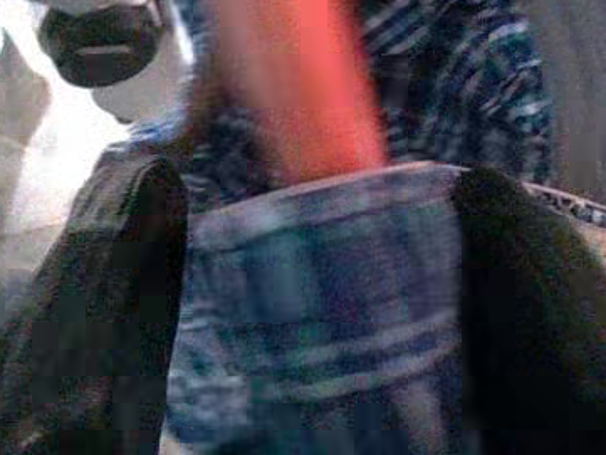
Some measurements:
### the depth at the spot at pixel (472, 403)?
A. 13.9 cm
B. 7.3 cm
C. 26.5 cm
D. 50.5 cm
B.

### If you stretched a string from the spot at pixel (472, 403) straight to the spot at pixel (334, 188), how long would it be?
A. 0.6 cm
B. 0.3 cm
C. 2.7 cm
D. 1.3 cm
C.

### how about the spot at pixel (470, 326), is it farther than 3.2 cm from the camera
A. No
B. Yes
B.

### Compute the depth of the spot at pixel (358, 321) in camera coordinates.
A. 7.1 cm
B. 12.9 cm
A.

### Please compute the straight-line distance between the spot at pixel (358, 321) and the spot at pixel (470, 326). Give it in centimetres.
1.2 cm.

